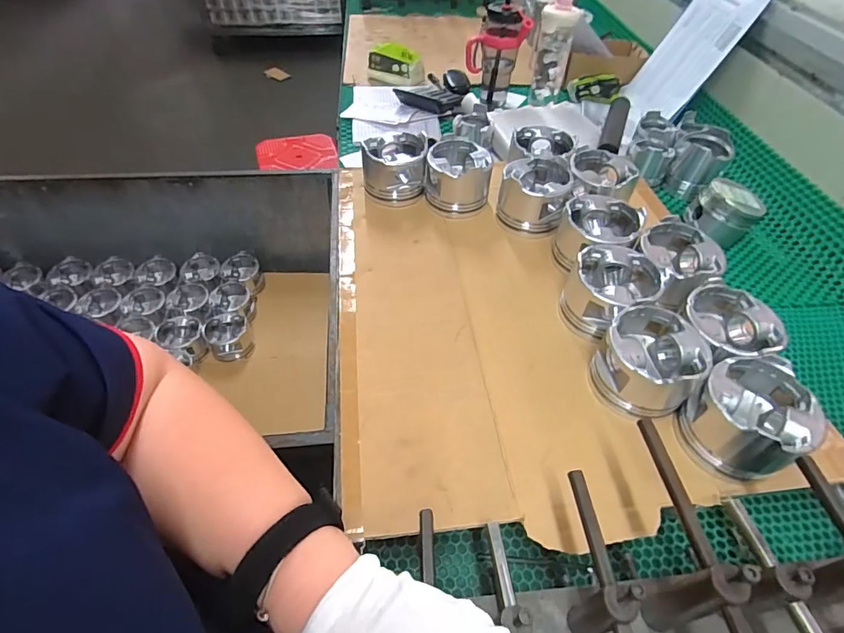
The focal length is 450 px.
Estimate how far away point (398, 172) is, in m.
0.701
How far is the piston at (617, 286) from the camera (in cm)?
56.4
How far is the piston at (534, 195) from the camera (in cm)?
69.7
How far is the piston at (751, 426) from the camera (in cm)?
45.4
